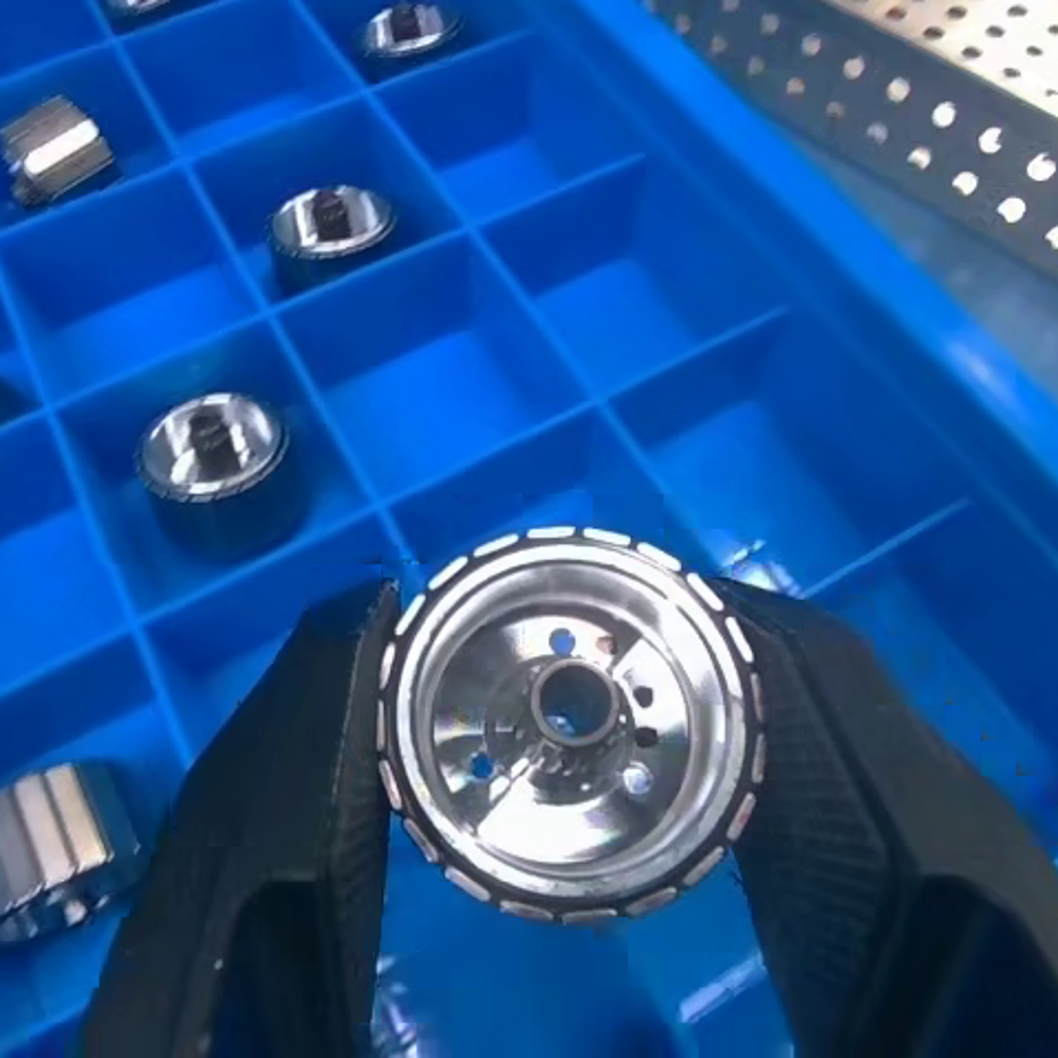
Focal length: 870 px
Operator: 0.015 meters of clearance, enough for the metal roller? Yes or no?
Robot: No.
